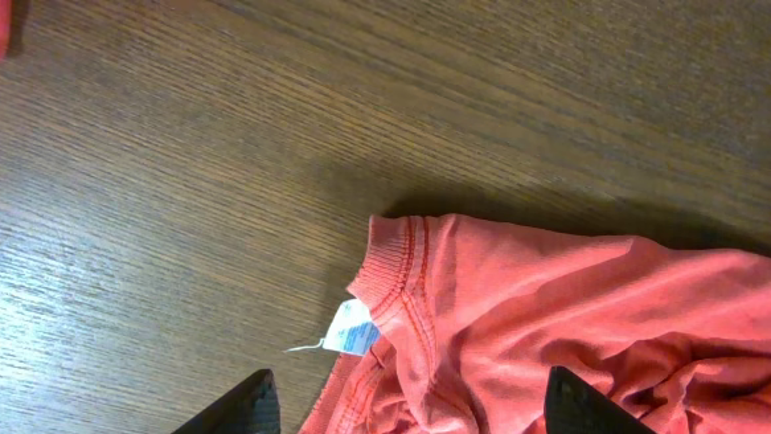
fingertips to the white label, forward component along the tool axis only? I need it in metres. Just the number.
Answer:
0.089
how far is the hand from the fabric at x=694, y=331 at the finger tips
I need it in metres. Just the number.
Answer:
0.165
Is the white label further left than the gripper is?
Answer:
yes
